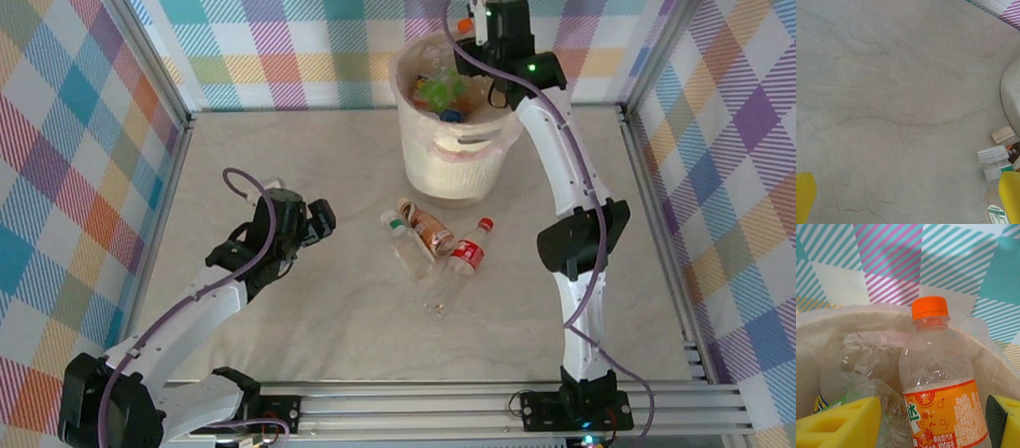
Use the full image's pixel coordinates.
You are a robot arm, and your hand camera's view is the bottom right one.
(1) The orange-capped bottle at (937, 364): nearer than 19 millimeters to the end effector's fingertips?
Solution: nope
